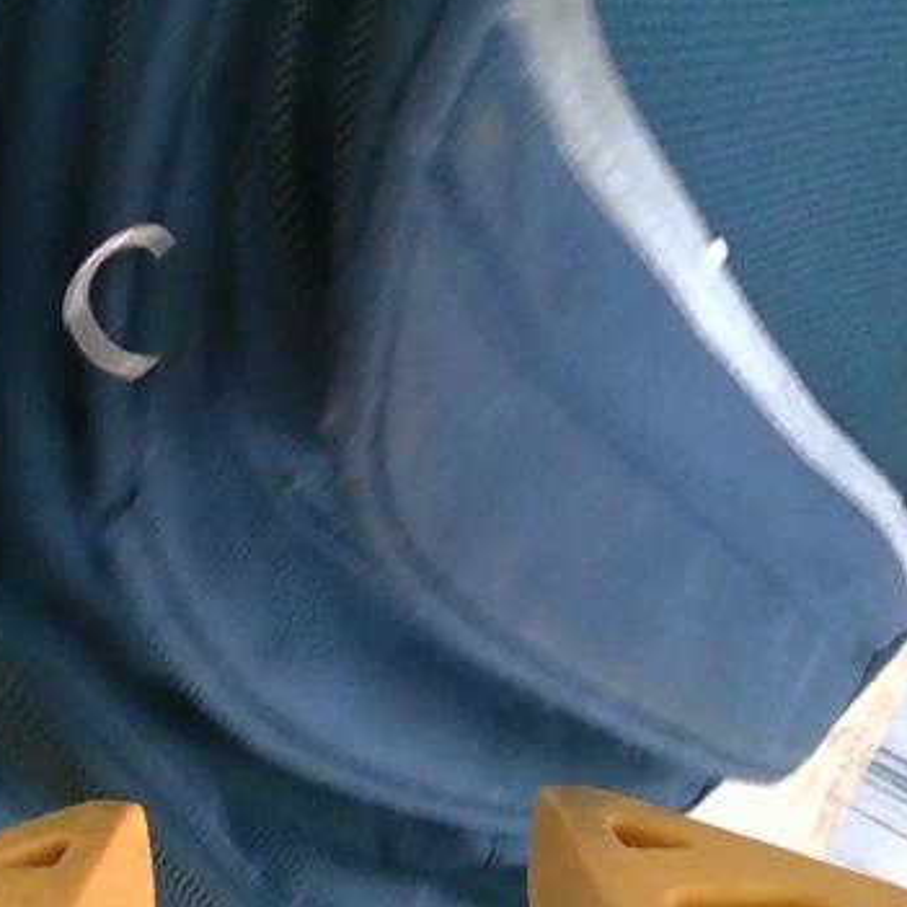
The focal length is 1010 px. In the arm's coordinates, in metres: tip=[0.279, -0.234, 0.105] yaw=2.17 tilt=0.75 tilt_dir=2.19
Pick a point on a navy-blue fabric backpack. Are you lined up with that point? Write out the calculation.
Navy-blue fabric backpack: at (404, 344)
Where the gripper would land, going straight down: (147, 688)
Gap right in the picture ≈ 0.020 m
Gap up in the picture ≈ 0.041 m
Picture right, in the arm's axes = (cos(yaw), sin(yaw)) = (cos(2.17), sin(2.17)) = (-0.564, 0.826)
Picture up, in the arm's axes = (-sin(yaw), cos(yaw)) = (-0.826, -0.564)
Move = gap right × picture right + gap up × picture up = 0.020 × (-0.564, 0.826) + 0.041 × (-0.826, -0.564) = (-0.045, -0.007) m
New position = tip + move = (0.279, -0.234) + (-0.045, -0.007) = (0.234, -0.241) m
Length of the move = √((-0.045)² + (-0.007)²) = 0.046 m
Lined up (within 0.02 m)? 0.046 ≥ 0.02, so no
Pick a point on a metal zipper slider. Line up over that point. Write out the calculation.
Metal zipper slider: at (102, 347)
Where the gripper would land, going straight down: (147, 688)
Gap right in the picture ≈ -0.002 m
Gap up in the picture ≈ 0.041 m
Picture right, in the arm's axes = (cos(yaw), sin(yaw)) = (cos(2.17), sin(2.17)) = (-0.564, 0.826)
Picture up, in the arm's axes = (-sin(yaw), cos(yaw)) = (-0.826, -0.564)
Move = gap right × picture right + gap up × picture up = -0.002 × (-0.564, 0.826) + 0.041 × (-0.826, -0.564) = (-0.033, -0.025) m
New position = tip + move = (0.279, -0.234) + (-0.033, -0.025) = (0.246, -0.259) m
Length of the move = √((-0.033)² + (-0.025)²) = 0.041 m
Lined up before moving (within 0.02 m)? 0.041 ≥ 0.02, so no
